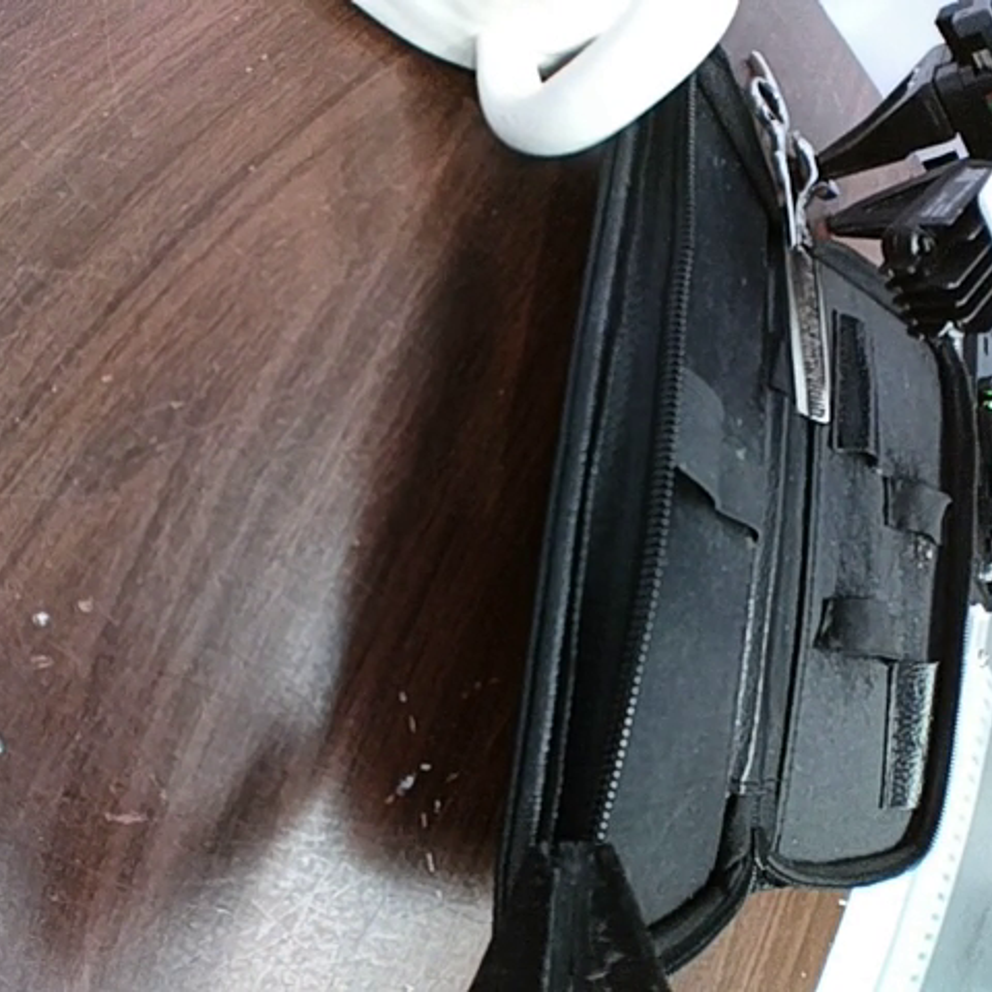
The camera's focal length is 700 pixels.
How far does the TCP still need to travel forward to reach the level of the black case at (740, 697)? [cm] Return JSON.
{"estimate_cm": 7.5}
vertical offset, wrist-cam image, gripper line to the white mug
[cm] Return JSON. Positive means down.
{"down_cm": -11.8}
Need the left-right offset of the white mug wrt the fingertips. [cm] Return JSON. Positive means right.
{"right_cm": 1.1}
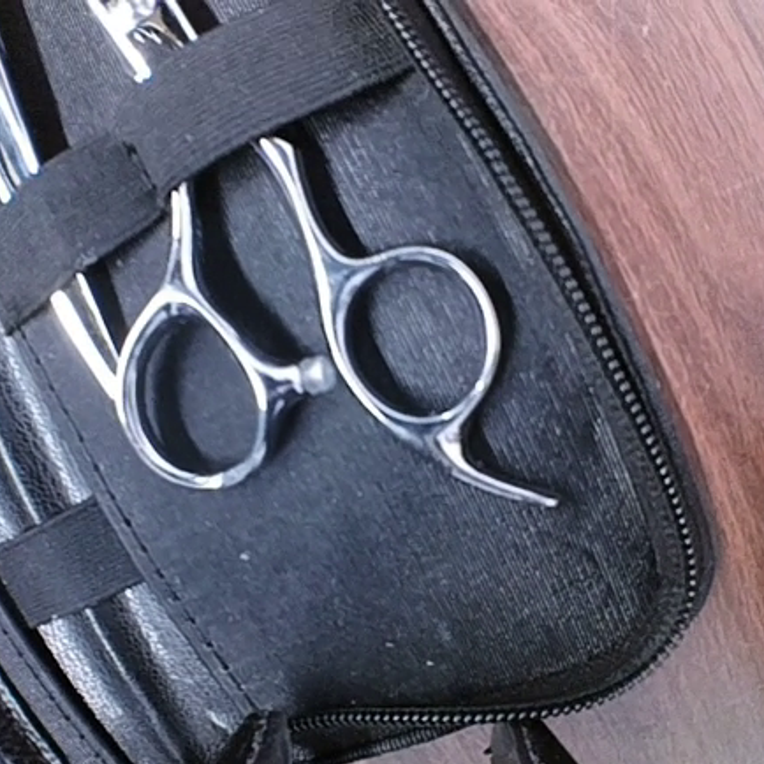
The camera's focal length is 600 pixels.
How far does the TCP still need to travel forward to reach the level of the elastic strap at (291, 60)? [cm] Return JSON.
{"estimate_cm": 2.2}
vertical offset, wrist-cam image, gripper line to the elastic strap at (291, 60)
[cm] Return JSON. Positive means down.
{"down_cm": -10.3}
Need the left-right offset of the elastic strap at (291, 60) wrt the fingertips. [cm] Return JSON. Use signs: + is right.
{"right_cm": -1.4}
